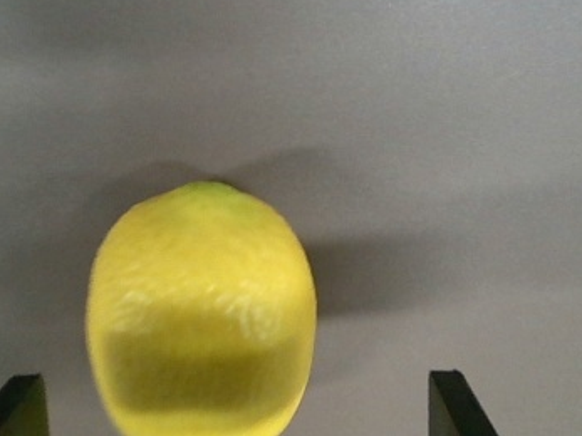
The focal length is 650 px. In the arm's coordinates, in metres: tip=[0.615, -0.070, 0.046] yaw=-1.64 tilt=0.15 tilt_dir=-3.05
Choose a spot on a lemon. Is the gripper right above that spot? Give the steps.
Lemon: at (203, 324)
Going straight down, the gripper lands at: (239, 381)
Offset right in the picture ≈ -0.008 m
Offset up in the picture ≈ 0.023 m
Picture right, in the arm's axes = (cos(yaw), sin(yaw)) = (cos(-1.64), sin(-1.64)) = (-0.069, -0.998)
Picture up, in the arm's axes = (-sin(yaw), cos(yaw)) = (0.998, -0.069)
Move = offset right × picture right + offset up × picture up = -0.008 × (-0.069, -0.998) + 0.023 × (0.998, -0.069) = (0.024, 0.006) m
Goal = tip + move = (0.615, -0.070) + (0.024, 0.006) = (0.639, -0.064) m
Distance to move = √(0.024² + 0.006²) = 0.025 m
Lined up (within 0.02 m)? 0.025 ≥ 0.02, so no
